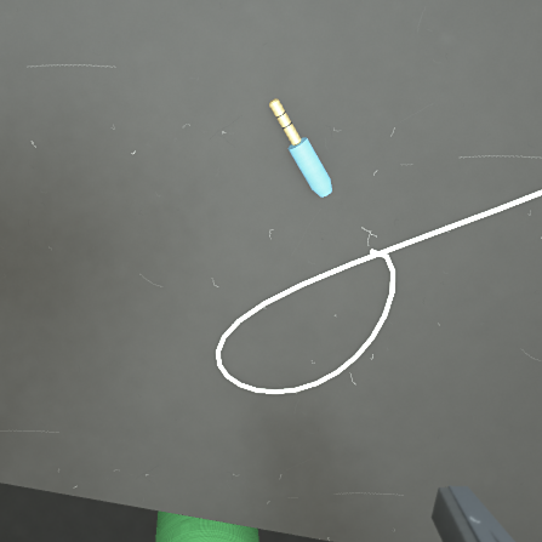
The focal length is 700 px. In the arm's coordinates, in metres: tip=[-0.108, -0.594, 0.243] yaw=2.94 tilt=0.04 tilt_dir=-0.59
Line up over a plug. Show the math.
Plug: pixel (303, 153)
Where the gripper would land: (204, 154)
Error right in the image ≈ 0.060 m
Error up in the image ≈ 0.006 m
Image right, in the arm's axes = (cos(yaw), sin(yaw)) = (cos(2.94), sin(2.94)) = (-0.980, 0.200)
Image up, in the arm's axes = (-sin(yaw), cos(yaw)) = (-0.200, -0.980)
Move = error right × image right + error up × image up = 0.060 × (-0.980, 0.200) + 0.006 × (-0.200, -0.980) = (-0.060, 0.006) m
Target = tip + move = (-0.108, -0.594) + (-0.060, 0.006) = (-0.168, -0.588) m
Distance to move = √((-0.060)² + 0.006²) = 0.060 m
Lined up before moving (within 0.02 m)? 0.060 ≥ 0.02, so no
